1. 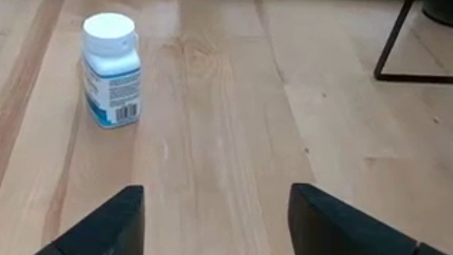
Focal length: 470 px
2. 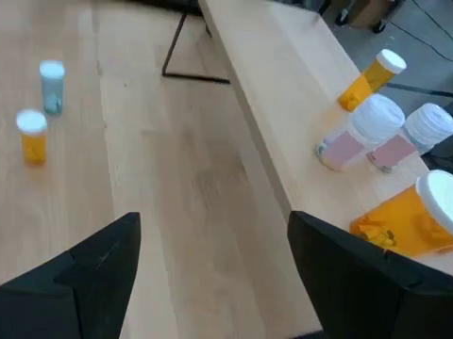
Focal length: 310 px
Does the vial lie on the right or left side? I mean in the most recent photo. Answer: right
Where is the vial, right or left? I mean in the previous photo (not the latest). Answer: left
